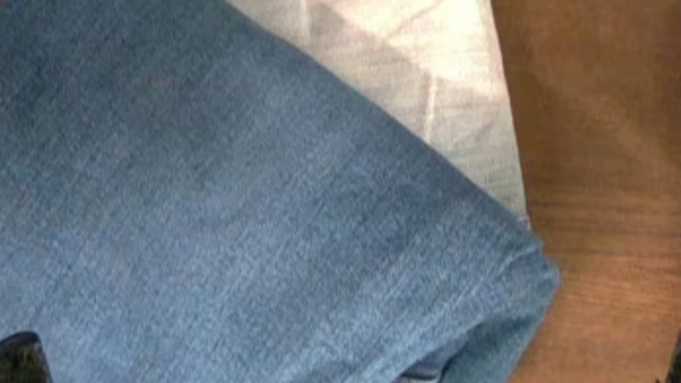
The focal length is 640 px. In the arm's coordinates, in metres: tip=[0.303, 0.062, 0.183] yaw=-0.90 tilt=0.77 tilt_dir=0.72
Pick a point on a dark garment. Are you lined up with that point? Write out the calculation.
Dark garment: pixel (156, 199)
Where the gripper would land, going straight down: (378, 355)
Gap right in the picture ~ -0.079 m
Gap up in the picture ~ 0.051 m
Picture right, in the arm's axes = (cos(yaw), sin(yaw)) = (cos(-0.90), sin(-0.90)) = (0.622, -0.783)
Picture up, in the arm's axes = (-sin(yaw), cos(yaw)) = (0.783, 0.622)
Move = gap right * picture right + gap up * picture up = -0.079 * (0.622, -0.783) + 0.051 * (0.783, 0.622) = (-0.009, 0.094) m
New position = tip + move = (0.303, 0.062) + (-0.009, 0.094) = (0.294, 0.156) m
Length of the move = sqrt((-0.009)**2 + 0.094**2) = 0.094 m
Lined up (within 0.02 m)? 0.094 >= 0.02, so no
